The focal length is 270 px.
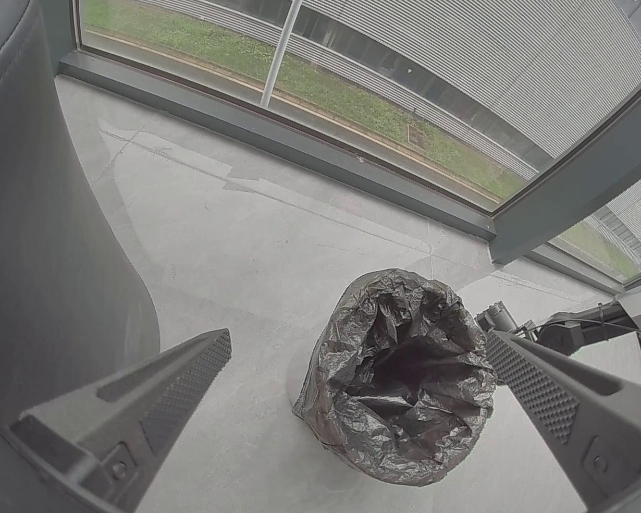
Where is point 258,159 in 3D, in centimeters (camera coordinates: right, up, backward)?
(-15.1, 22.2, -60.7)

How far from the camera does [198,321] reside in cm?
44.0

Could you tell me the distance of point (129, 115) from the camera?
0.518m

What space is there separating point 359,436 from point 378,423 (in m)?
0.036

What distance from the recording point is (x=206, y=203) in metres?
0.521

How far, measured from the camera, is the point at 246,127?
1.899 feet

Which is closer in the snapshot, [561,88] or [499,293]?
[561,88]

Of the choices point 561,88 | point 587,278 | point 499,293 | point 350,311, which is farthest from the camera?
point 587,278

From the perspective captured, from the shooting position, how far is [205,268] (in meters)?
0.475

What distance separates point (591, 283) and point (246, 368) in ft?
5.231

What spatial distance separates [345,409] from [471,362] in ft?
0.537

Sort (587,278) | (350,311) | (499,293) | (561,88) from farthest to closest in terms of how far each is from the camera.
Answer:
1. (587,278)
2. (499,293)
3. (561,88)
4. (350,311)

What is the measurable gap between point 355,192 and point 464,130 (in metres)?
0.324

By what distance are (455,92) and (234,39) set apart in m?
0.509

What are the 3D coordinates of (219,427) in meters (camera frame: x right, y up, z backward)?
(-0.159, -0.269, -0.389)

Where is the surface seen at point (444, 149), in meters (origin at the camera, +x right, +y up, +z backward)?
(0.323, 0.272, -0.623)

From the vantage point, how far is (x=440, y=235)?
2.399 feet

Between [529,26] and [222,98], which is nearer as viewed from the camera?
[529,26]

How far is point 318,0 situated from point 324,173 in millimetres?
394

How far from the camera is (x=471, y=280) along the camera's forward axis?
70.6 centimetres

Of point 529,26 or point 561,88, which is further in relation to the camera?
point 561,88

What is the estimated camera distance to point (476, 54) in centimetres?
39.3

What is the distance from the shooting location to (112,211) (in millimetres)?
440
